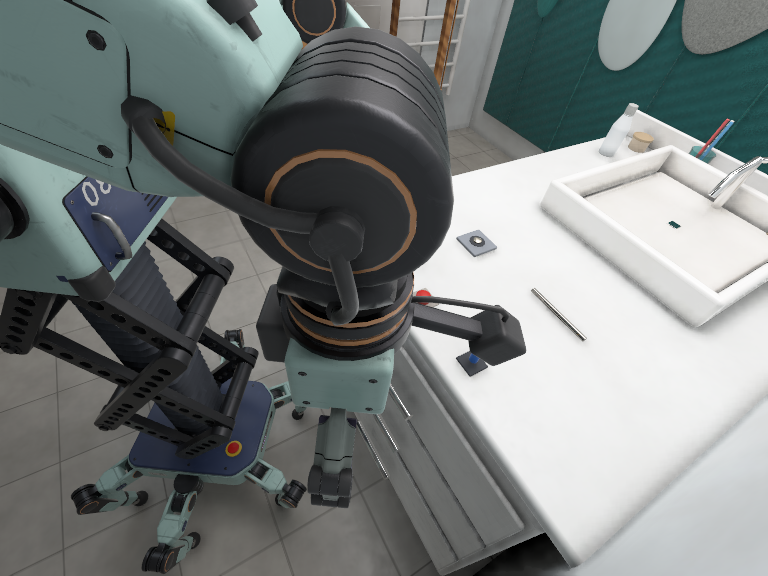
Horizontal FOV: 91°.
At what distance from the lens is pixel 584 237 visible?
104.7 centimetres

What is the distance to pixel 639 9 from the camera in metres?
2.002

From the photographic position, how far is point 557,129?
2.642m

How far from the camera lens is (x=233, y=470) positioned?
3.699 ft

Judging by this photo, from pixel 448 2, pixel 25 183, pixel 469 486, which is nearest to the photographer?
pixel 25 183

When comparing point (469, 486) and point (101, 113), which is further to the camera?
point (469, 486)

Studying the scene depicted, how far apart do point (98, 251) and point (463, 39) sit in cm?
308.2

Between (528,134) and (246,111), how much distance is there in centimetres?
319.0

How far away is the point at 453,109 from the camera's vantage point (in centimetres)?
322.7

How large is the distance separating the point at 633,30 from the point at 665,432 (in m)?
2.300

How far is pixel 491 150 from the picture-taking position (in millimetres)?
3203

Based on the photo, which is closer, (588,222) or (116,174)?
(116,174)

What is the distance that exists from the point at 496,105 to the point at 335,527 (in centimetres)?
306.7

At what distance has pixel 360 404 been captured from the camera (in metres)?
0.202

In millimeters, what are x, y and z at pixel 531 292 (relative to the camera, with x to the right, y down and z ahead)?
(354, 11, 909)

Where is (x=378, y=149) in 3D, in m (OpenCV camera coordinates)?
(-0.001, -0.036, 0.098)

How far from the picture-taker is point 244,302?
6.246 ft

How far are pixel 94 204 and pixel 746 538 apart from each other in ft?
2.493

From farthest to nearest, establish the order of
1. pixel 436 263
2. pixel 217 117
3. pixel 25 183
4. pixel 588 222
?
pixel 588 222 → pixel 436 263 → pixel 25 183 → pixel 217 117

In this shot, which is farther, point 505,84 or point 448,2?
point 505,84

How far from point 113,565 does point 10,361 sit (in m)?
0.994

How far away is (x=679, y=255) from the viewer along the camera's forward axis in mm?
1028

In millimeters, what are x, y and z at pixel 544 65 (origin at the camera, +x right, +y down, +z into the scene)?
(1094, -1516, 2582)
